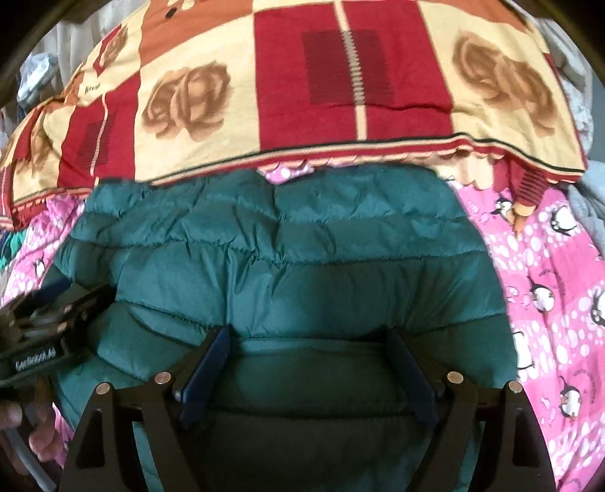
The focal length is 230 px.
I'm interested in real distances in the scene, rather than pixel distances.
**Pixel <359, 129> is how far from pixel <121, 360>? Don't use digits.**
thirty-four centimetres

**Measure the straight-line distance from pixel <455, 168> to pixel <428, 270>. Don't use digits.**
twenty-four centimetres

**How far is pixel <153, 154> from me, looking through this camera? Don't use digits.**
thirty-two centimetres

